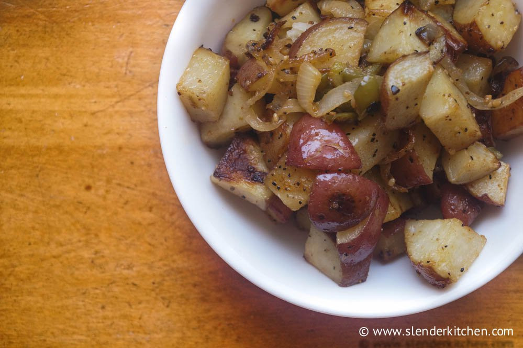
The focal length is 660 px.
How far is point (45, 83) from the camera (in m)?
0.332
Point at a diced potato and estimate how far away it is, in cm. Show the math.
Pixel: (448, 113)
Opposite edges: (433, 74), (464, 148)
Size in pixels = sqrt((464 - 433)^2 + (148 - 74)^2) = 80 px
Actual size ≈ 3.0 cm
Depth = focal length * actual size / size in pixels = 660 * 3.0 / 80 = 24.8 cm
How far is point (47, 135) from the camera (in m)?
0.330
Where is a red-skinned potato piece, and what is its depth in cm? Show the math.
Pixel: (363, 234)
Opposite edges: (343, 263), (388, 197)
Size in pixels = sqrt((388 - 343)^2 + (263 - 197)^2) = 80 px
Actual size ≈ 3.0 cm
Depth = focal length * actual size / size in pixels = 660 * 3.0 / 80 = 24.8 cm
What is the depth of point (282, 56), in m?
0.256
